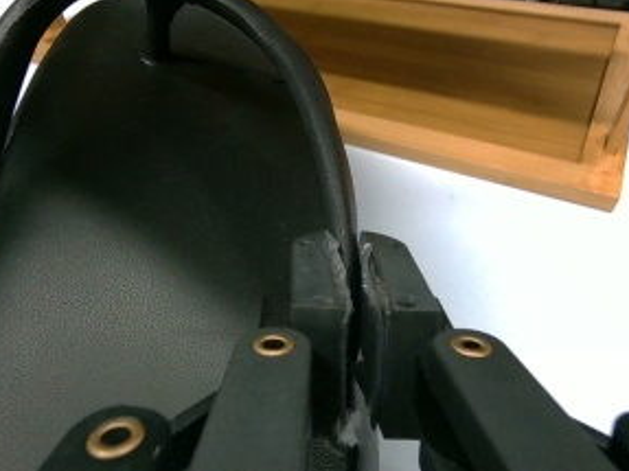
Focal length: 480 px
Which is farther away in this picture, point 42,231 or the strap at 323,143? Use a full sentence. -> Seen from the camera, of point 42,231 and the strap at 323,143 the further one is point 42,231.
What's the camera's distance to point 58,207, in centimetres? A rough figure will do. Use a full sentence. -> From where the picture was taken, point 58,207 is about 17 cm away.
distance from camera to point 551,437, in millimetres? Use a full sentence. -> The depth of point 551,437 is 53 mm.
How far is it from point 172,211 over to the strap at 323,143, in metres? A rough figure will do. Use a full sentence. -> A string stretched from point 172,211 to the strap at 323,143 would measure 0.07 m.
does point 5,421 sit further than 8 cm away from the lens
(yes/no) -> yes
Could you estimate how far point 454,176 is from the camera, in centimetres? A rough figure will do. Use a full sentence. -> The camera is separated from point 454,176 by 26 cm.
